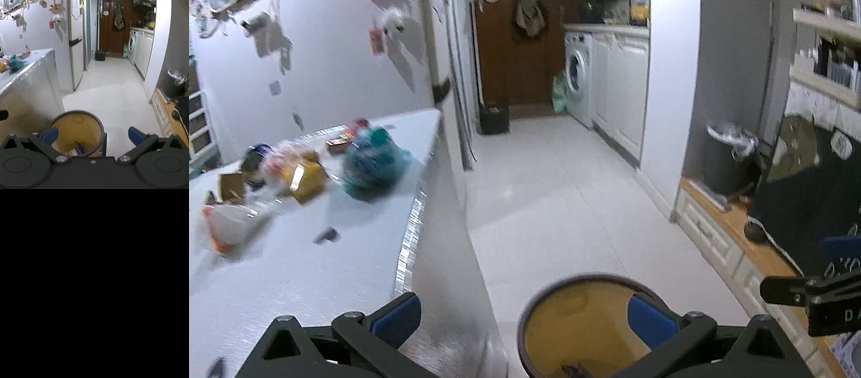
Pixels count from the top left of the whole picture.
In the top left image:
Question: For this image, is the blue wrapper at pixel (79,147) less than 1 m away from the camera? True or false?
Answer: True.

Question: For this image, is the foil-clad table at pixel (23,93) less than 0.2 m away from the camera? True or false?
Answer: False.

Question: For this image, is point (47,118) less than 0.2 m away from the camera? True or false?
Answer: False.

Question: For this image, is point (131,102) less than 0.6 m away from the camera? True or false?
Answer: False.

